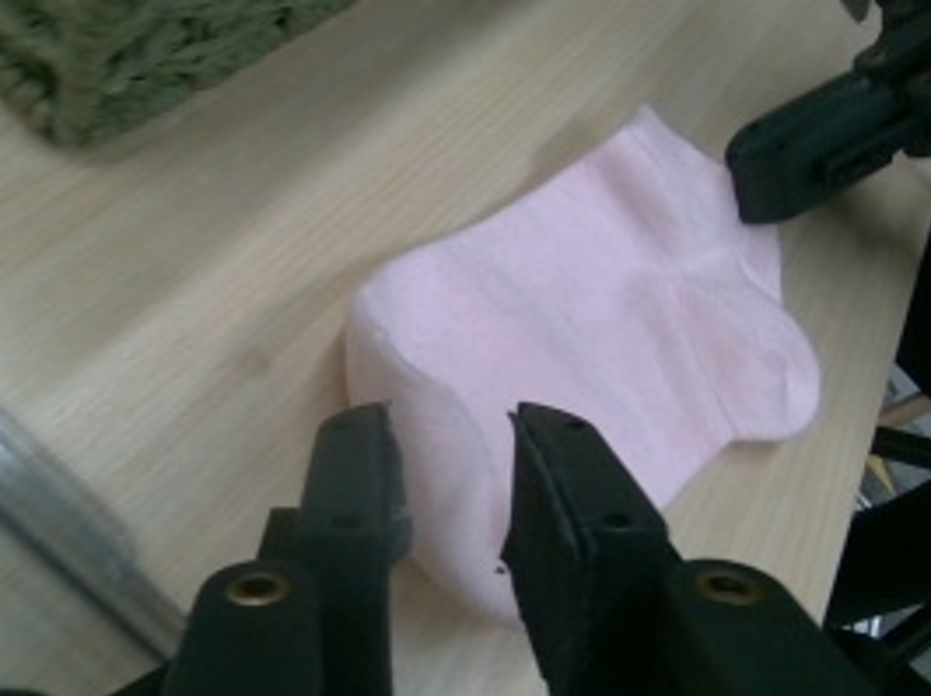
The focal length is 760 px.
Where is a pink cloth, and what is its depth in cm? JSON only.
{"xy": [593, 306], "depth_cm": 18.6}
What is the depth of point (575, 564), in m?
0.08
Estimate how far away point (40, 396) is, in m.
0.12
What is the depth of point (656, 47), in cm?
25.1
